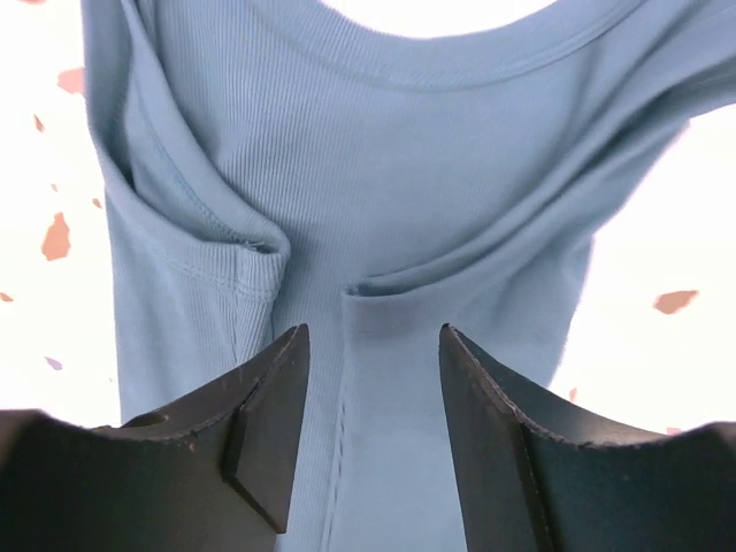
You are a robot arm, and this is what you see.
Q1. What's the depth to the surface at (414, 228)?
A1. 19.3 cm.

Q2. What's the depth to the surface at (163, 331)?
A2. 21.3 cm.

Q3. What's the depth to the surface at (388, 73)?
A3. 17.8 cm.

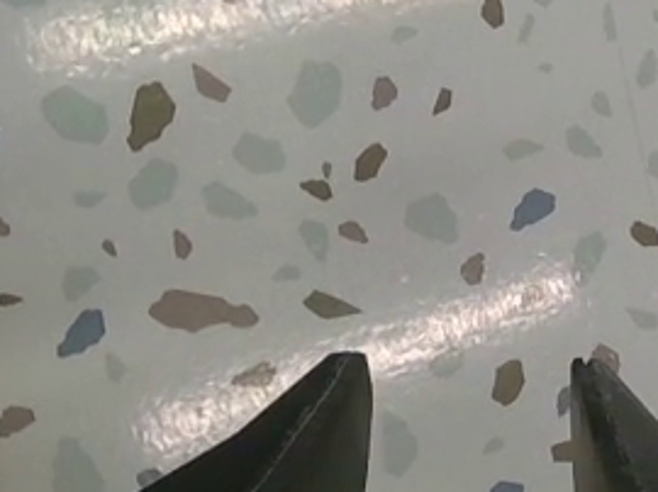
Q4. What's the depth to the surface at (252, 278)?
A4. 30.2 cm.

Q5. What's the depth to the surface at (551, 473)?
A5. 33.5 cm.

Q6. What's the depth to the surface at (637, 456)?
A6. 9.5 cm.

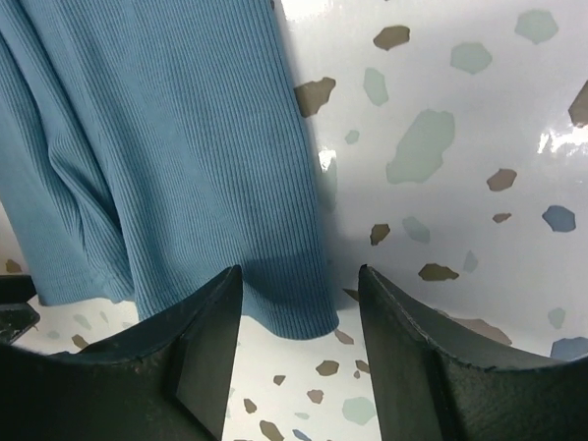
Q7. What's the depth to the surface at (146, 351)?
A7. 6.9 cm.

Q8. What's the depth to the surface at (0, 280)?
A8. 24.2 cm.

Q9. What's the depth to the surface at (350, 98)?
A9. 12.5 cm.

